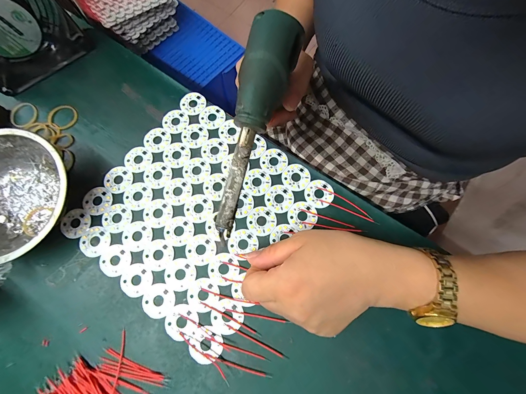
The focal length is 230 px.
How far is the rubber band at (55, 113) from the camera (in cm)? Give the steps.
Opposite edges: (47, 117), (78, 117)
Actual size ≈ 3.7 cm
Size in the image = 78 - 47 = 31 px
Distance from the camera = focal length × actual size / size in the image = 230 × 3.7 / 31 = 27.5 cm
